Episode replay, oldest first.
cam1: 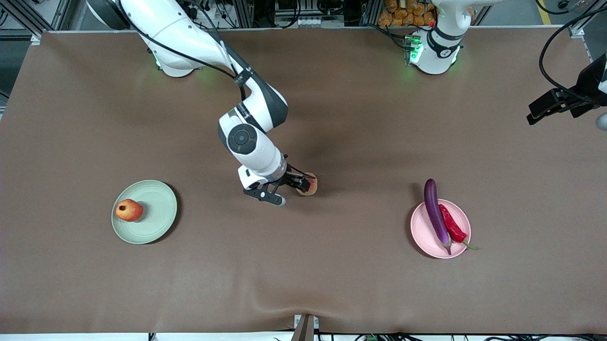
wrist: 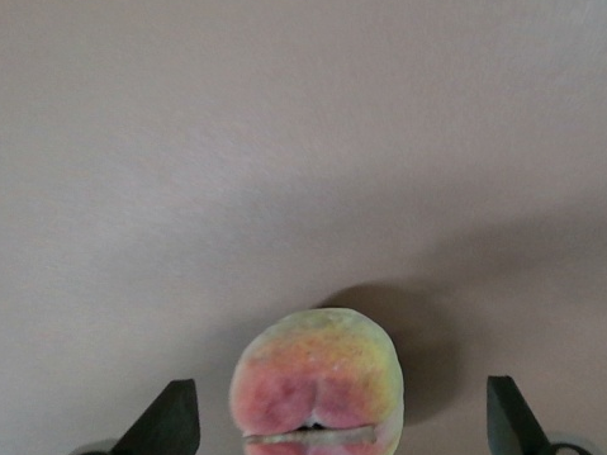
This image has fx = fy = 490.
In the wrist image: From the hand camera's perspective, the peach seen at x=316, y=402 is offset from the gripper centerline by 2.0 cm down.
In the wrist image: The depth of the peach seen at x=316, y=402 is 19.3 cm.
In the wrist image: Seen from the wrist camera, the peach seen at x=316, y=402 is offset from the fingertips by 1.2 cm left.
